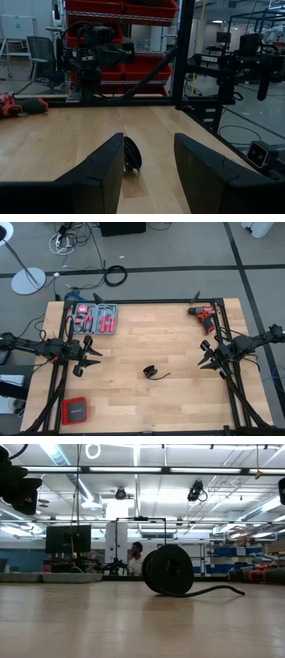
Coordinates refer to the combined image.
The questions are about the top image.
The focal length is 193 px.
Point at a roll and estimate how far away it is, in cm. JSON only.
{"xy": [132, 155], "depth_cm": 37.0}
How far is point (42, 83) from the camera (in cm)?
299.6
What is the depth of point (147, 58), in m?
2.143
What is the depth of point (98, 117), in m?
0.644
